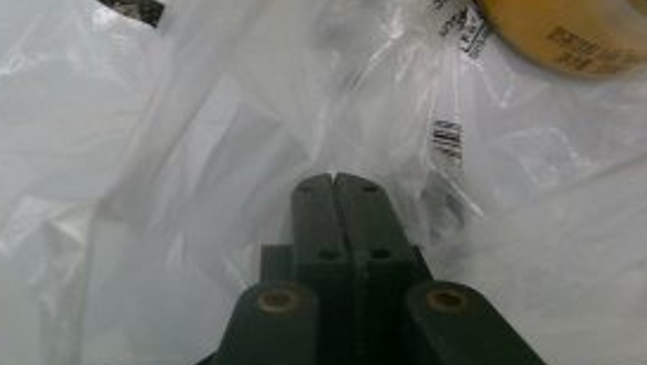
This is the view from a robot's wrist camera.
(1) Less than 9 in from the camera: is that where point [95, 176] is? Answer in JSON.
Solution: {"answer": true}
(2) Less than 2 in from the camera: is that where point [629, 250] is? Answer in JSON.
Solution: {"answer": false}
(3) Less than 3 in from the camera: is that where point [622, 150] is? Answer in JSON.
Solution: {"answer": false}
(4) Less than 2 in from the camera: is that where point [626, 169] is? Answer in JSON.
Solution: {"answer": false}
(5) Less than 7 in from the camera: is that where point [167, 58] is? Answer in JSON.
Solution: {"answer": true}
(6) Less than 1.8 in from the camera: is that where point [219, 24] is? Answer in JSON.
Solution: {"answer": false}
